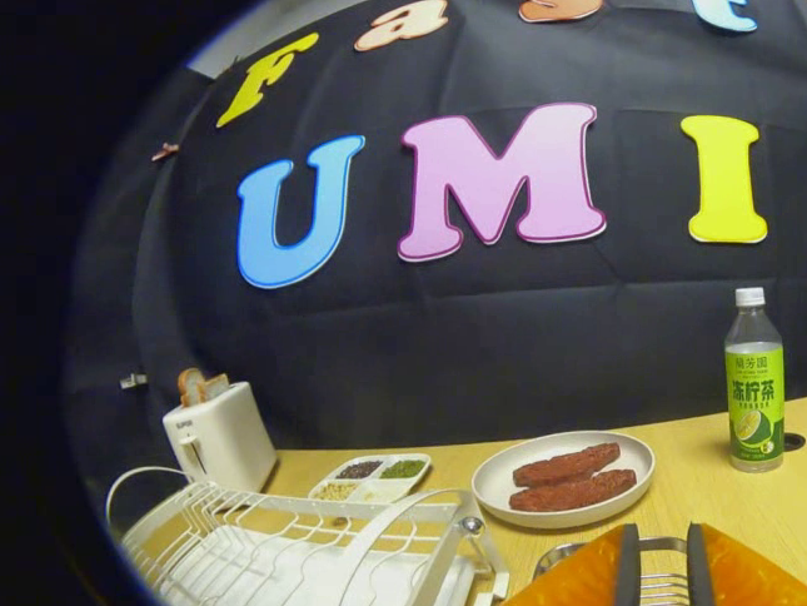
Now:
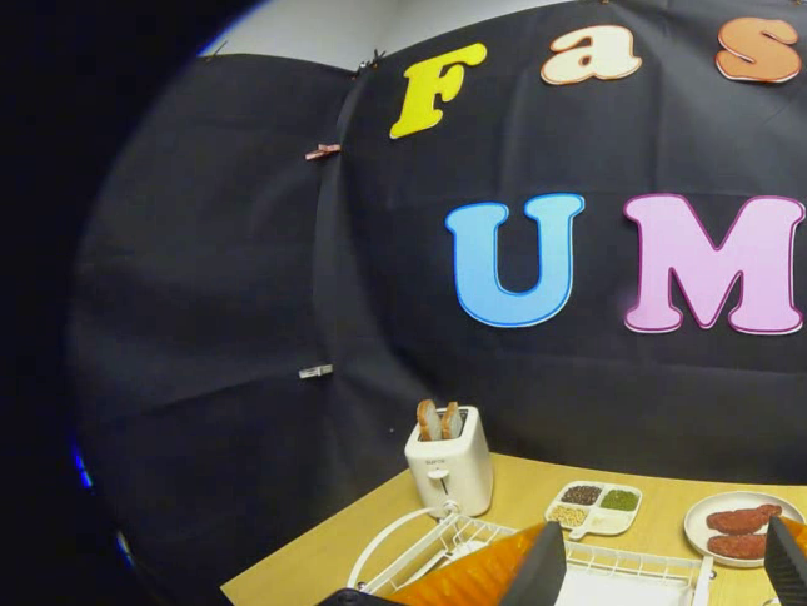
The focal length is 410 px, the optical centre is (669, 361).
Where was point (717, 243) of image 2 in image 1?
[499, 152]
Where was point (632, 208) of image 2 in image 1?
[410, 135]
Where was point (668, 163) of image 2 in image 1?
[454, 92]
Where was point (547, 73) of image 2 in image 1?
[360, 43]
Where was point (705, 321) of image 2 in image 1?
[488, 236]
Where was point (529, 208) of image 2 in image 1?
[312, 157]
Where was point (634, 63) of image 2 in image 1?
[441, 21]
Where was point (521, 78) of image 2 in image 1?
[336, 51]
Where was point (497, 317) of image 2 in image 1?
[271, 277]
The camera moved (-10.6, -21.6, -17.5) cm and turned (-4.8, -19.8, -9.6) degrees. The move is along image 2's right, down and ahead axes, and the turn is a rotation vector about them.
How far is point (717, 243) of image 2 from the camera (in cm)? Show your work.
Match in image 1: (499, 152)
Lens distortion: too large to triangulate
Depth ≈ 76.6 cm
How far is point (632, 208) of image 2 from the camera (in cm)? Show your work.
Match in image 1: (410, 135)
Lens distortion: too large to triangulate
Depth ≈ 76.0 cm
